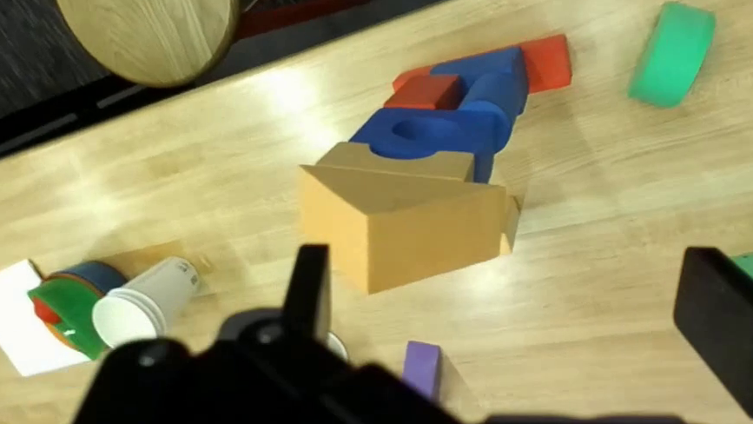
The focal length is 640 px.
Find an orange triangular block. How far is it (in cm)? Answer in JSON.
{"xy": [409, 228], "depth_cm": 27.0}
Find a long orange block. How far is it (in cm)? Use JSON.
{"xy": [544, 49], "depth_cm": 51.9}
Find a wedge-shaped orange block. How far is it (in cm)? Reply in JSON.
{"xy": [428, 91], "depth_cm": 43.1}
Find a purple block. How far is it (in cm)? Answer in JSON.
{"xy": [425, 354], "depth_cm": 72.3}
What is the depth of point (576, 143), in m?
0.581
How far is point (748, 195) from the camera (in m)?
0.560
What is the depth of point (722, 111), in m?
0.536
